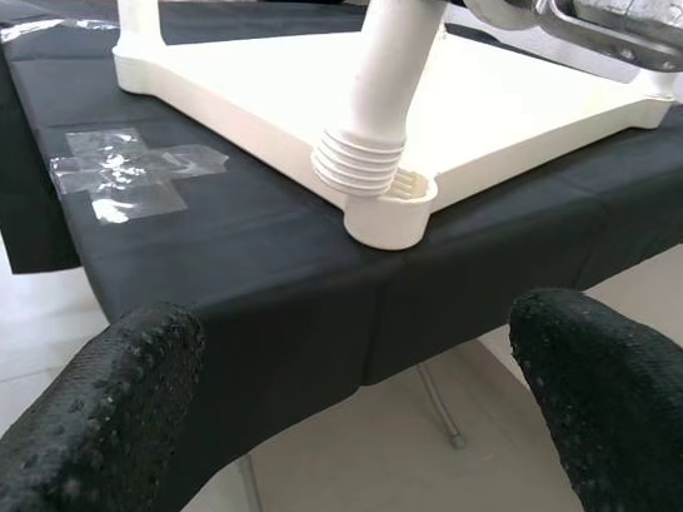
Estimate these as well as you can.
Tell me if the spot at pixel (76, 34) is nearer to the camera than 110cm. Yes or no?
yes
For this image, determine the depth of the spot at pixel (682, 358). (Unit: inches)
About 2.8in.
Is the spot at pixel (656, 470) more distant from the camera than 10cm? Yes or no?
no
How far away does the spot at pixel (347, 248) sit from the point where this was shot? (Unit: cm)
Close to 30.3cm.
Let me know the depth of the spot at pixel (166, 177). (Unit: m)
Roughly 0.357m from the viewpoint.
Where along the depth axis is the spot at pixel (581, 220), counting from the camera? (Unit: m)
Roughly 0.401m from the viewpoint.
